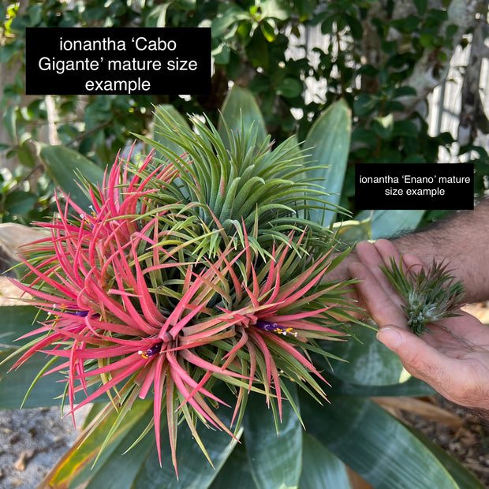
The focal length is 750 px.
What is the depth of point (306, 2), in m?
0.923
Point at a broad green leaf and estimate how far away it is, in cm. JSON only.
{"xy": [330, 154], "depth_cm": 91.3}
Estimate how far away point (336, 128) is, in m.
0.910
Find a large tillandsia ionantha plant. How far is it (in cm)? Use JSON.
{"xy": [187, 281], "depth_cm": 58.2}
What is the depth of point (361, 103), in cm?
108.7
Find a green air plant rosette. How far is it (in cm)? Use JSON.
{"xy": [426, 293], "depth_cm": 72.7}
